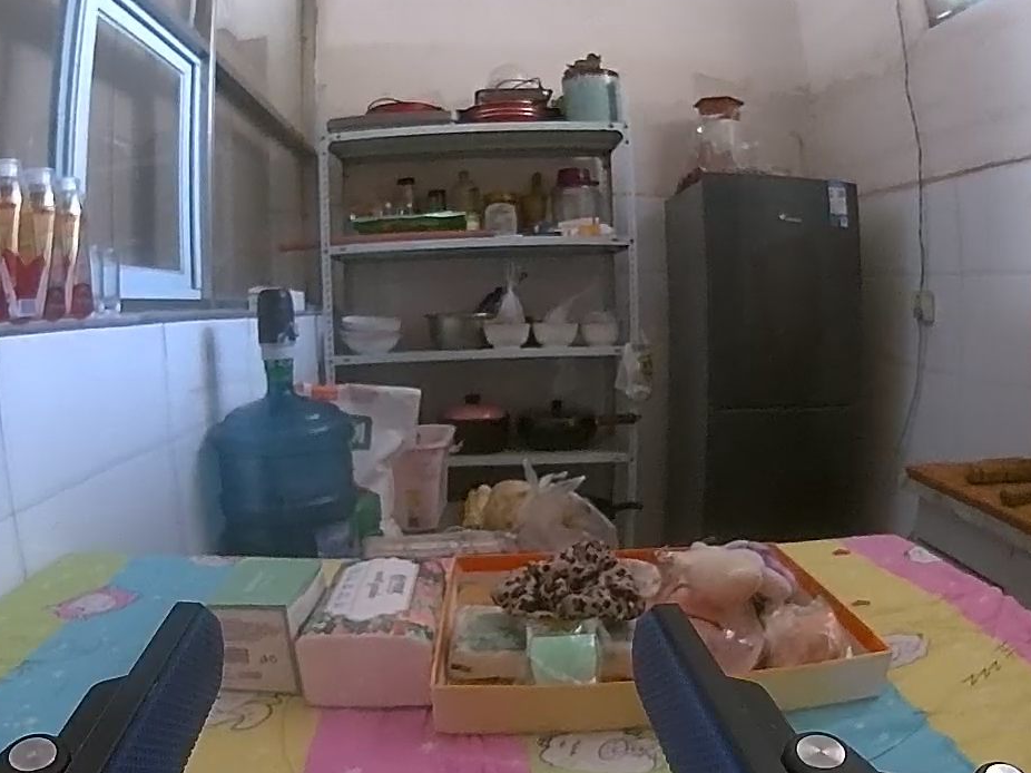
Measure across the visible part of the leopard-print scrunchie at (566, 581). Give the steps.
Real size: about 9.4 cm
Opposite edges: (508, 576), (643, 591)
Size in the image = sqrt((643 - 508)^2 + (591 - 576)^2) = 136 px
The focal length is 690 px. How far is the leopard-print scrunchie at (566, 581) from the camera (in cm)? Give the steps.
Depth = focal length * real size / size in the image = 690 * 9.4 / 136 = 47.7 cm
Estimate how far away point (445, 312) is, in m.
2.46
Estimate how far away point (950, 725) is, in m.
0.30
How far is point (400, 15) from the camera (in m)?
2.34
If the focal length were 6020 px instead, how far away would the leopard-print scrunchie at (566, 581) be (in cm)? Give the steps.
Depth = focal length * real size / size in the image = 6020 * 9.4 / 136 = 416.1 cm
